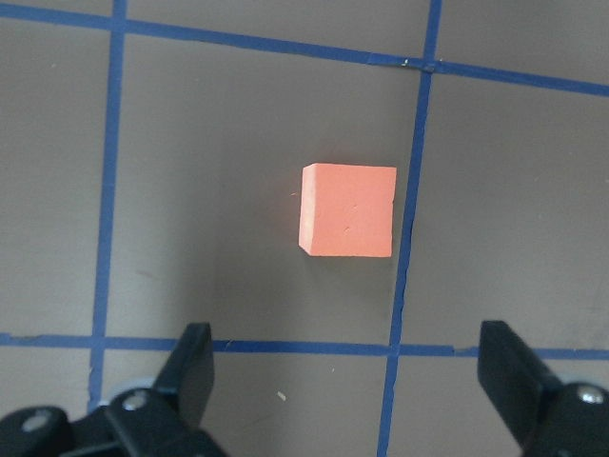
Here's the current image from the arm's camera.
**To line the hand up with the orange block at (x=347, y=199), how far left or right, and how far up or down, in metres? Leave out the unit. Positive means right and up.**
(0.009, 0.027)

**0.2 m forward along the gripper axis — would that still leave it short of the orange block at (x=347, y=199)? True or false?**
False.

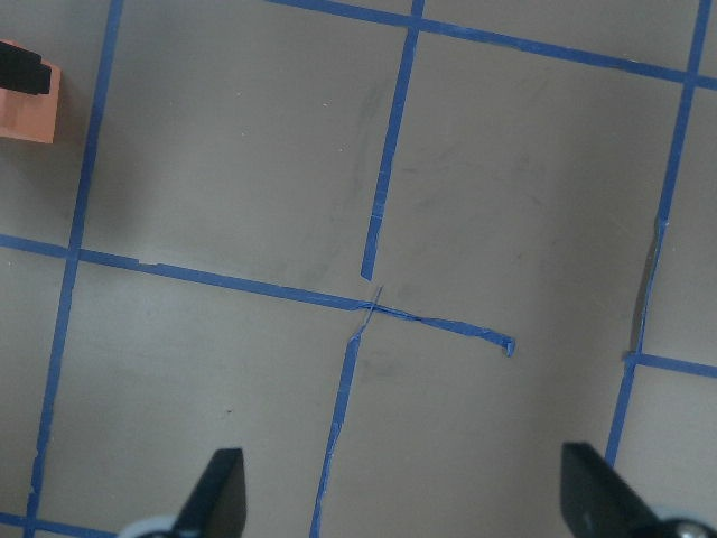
**To line the hand up with the orange block at (x=28, y=117), how far left or right, and how far up or down, in metres? Leave out the unit. Positive means right and up.**
(-0.273, 0.151)

**0.2 m forward along the gripper axis — would that still leave it short of the orange block at (x=28, y=117)? True or false?**
True.

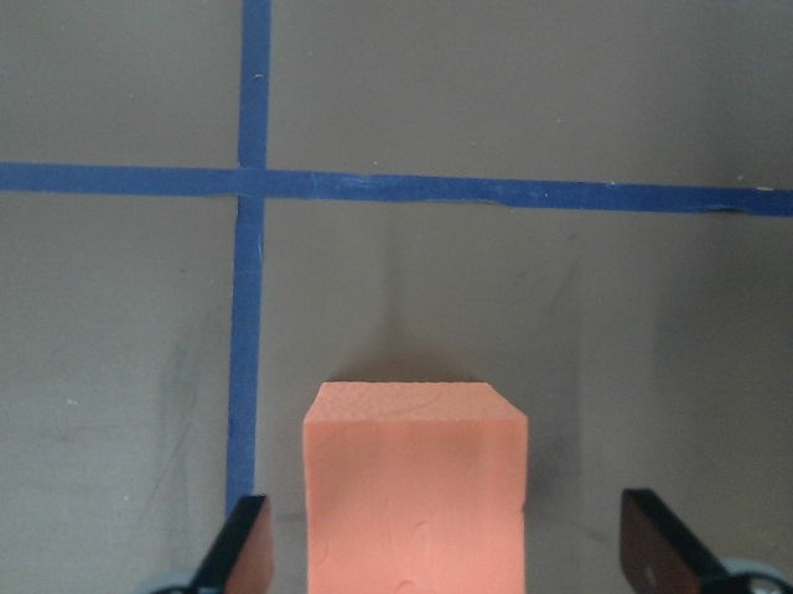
**To line the hand up with the orange block at (x=416, y=464), how far left or right, and how far up or down, in metres? Leave out the unit. Use signs: + is right and up.**
(-0.007, 0.017)

